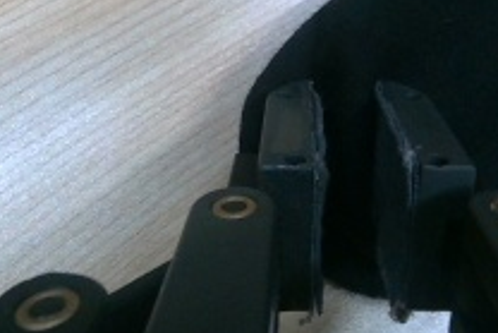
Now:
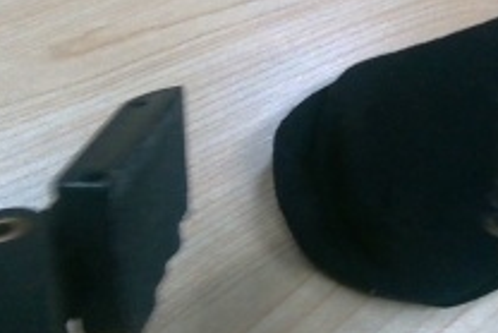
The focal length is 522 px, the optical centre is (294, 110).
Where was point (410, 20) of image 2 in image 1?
out of view
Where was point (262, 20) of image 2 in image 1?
out of view
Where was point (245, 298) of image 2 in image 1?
hidden
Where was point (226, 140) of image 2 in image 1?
[160, 77]
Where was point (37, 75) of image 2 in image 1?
out of view
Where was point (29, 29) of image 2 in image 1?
out of view
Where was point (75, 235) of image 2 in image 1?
on the gripper
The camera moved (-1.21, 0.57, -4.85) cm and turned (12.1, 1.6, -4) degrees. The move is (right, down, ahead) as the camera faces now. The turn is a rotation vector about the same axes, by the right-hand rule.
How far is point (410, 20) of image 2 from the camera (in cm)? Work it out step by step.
In image 1: out of view, so can't triangulate
Depth by eye ≈ 20.5 cm
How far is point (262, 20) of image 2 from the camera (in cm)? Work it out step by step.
In image 1: out of view, so can't triangulate
Depth by eye ≈ 19.1 cm
